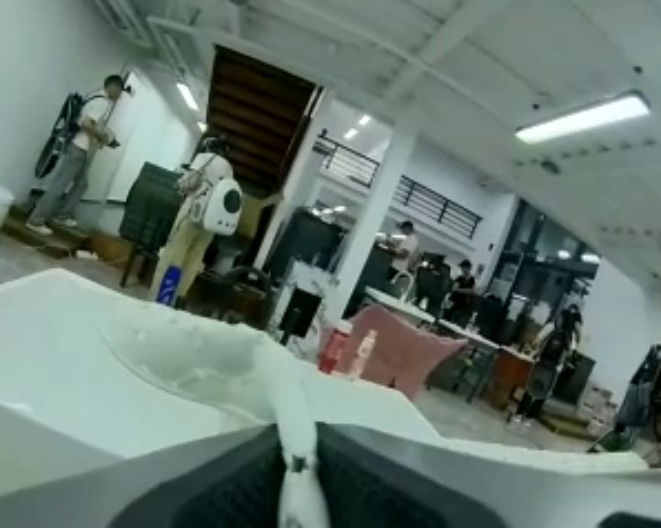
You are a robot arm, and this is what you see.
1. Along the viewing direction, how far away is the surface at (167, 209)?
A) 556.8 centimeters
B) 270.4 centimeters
B
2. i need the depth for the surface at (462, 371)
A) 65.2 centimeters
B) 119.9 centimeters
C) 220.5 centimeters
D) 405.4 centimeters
D
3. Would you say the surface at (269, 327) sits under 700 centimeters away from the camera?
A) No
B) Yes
B
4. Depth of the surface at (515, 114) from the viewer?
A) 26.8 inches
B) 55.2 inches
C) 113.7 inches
C
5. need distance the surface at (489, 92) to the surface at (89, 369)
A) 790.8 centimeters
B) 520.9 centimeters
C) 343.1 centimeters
C
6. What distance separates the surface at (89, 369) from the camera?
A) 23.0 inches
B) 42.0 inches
A
